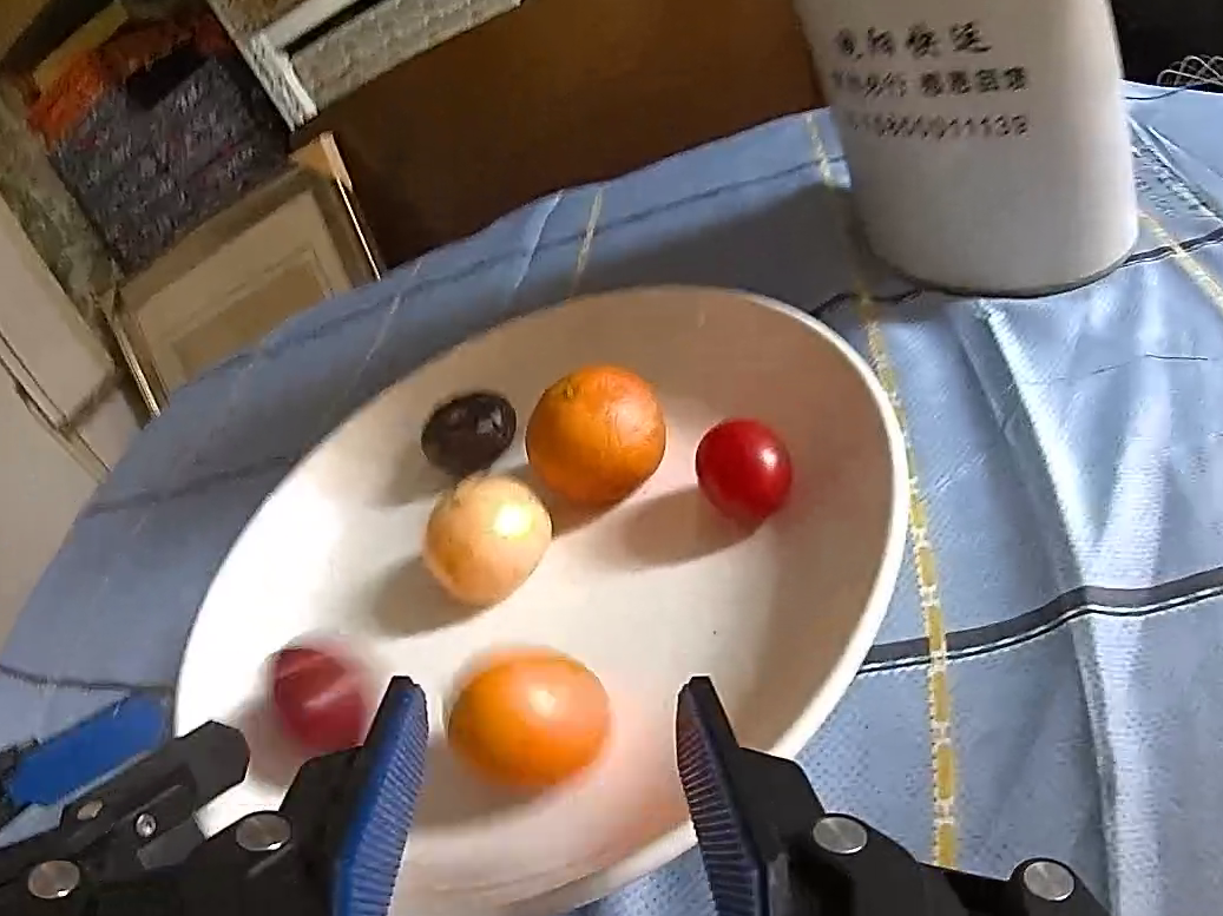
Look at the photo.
Viewing this photo on a small screen that starts at the top and scrolls down, which of the tall white flask near (911, 26) or the small red fruit near (747, 473) comes into view last?
=> the small red fruit
Would shifting the tall white flask near (911, 26) a little to the right in the picture bring it closer to the small orange near (596, 430) there?
=> no
Reading the image from its top edge downward, does the tall white flask near (911, 26) come before the small red fruit near (747, 473)?
=> yes
Sweeping your eyes right to left across the picture, which one do you see second, the tall white flask near (911, 26) or the small orange near (596, 430)?
=> the small orange
